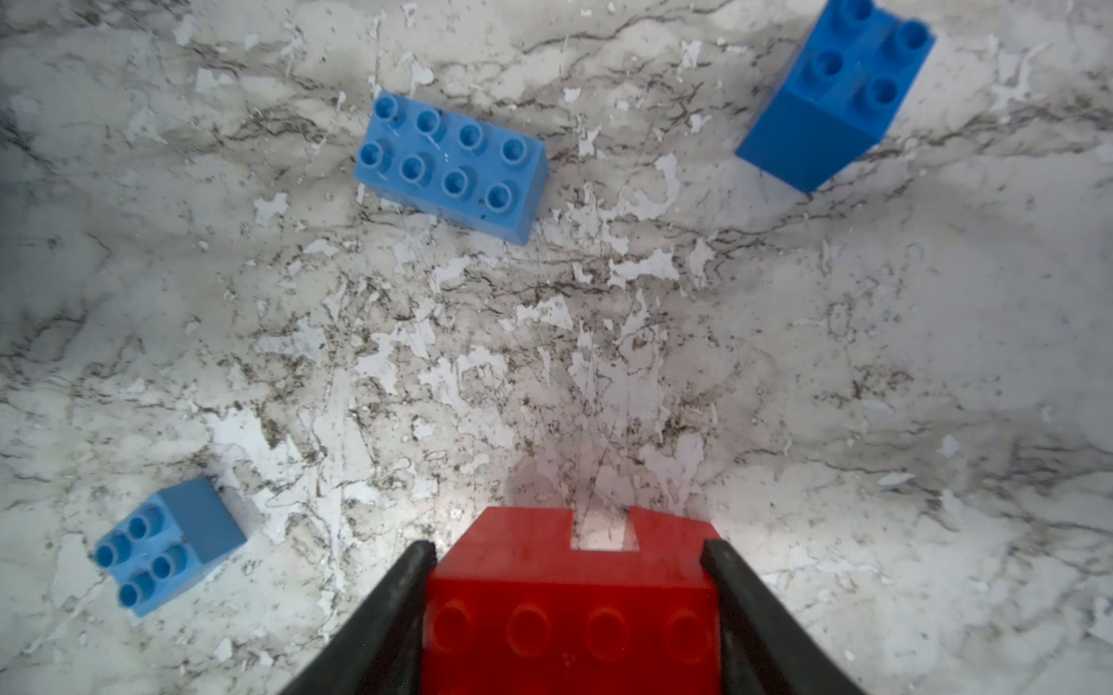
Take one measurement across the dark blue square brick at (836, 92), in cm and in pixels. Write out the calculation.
True span ≈ 3.3 cm
Endpoints: (787, 64), (890, 123)
Apparent span = √((890 - 787)² + (123 - 64)²) = 119 px
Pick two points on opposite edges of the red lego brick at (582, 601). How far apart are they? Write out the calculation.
True span ≈ 5.7 cm
Endpoints: (426, 601), (717, 601)
Apparent span = 717 - 426 = 291 px
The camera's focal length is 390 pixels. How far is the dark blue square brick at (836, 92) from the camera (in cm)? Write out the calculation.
Distance from the camera = focal length · true span / apparent span = 390 · 3.3 / 119 = 10.8 cm
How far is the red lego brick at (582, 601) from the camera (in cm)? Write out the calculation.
Distance from the camera = focal length · true span / apparent span = 390 · 5.7 / 291 = 7.6 cm
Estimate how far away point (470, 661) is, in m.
0.071
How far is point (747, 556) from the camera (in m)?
0.146
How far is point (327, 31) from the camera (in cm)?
16.3
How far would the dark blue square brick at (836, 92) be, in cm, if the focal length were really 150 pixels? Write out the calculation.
Distance from the camera = focal length · true span / apparent span = 150 · 3.3 / 119 = 4.2 cm
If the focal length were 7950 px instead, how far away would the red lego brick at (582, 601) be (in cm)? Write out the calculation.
Distance from the camera = focal length · true span / apparent span = 7950 · 5.7 / 291 = 155.7 cm
